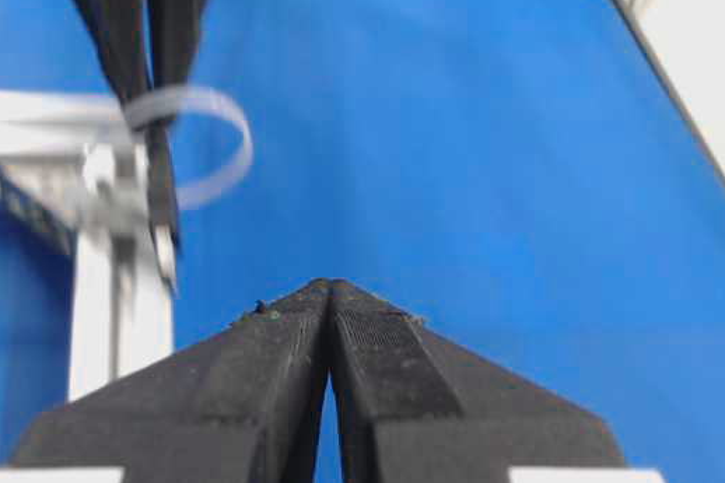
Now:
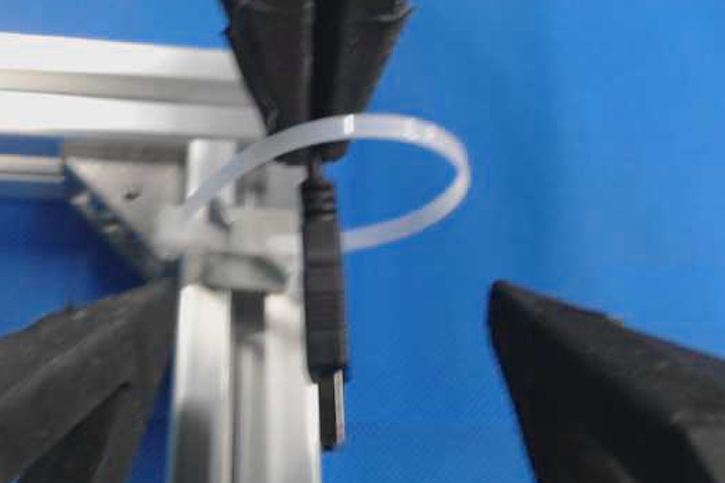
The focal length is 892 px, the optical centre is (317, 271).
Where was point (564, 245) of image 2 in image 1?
[351, 221]
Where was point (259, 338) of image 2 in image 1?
[132, 261]
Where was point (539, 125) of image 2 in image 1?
[334, 152]
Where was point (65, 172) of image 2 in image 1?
[0, 184]
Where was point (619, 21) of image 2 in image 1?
[392, 88]
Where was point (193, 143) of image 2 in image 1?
[86, 154]
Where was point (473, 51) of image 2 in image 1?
[288, 110]
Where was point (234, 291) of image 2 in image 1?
[115, 236]
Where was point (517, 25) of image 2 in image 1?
[319, 94]
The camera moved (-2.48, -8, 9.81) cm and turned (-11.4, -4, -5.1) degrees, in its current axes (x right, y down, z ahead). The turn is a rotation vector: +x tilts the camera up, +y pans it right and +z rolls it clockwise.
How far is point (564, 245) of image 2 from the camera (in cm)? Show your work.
Same point in image 1: (351, 221)
Lens distortion: small
With the camera's turn undone = (351, 221) rotated by (11.4, 4, 5.1) degrees = (428, 44)
Parallax in y = 44 − 245 = -201 px
Pixels from centre = 44 − 271 = -227 px
Depth = (focal length × move down − pixels from centre × move ahead) ÷ parallax = (892 × (-8) − (-227) × 9.81) ÷ (-201) = (-7136 − (-2226.87)) ÷ (-201) = -4909.13 ÷ (-201) = 24.4 cm
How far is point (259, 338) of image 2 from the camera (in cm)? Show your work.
Same point in image 1: (132, 261)
Lens distortion: small
With the camera's turn undone = (132, 261) rotated by (11.4, 4, 5.1) degrees = (202, 68)
Parallax in y = 68 − 338 = -270 px
Pixels from centre = 68 − 271 = -203 px
Depth = (focal length × move down − pixels from centre × move ahead) ÷ parallax = (892 × (-8) − (-203) × 9.81) ÷ (-270) = (-7136 − (-1991.43)) ÷ (-270) = -5144.57 ÷ (-270) = 19.1 cm
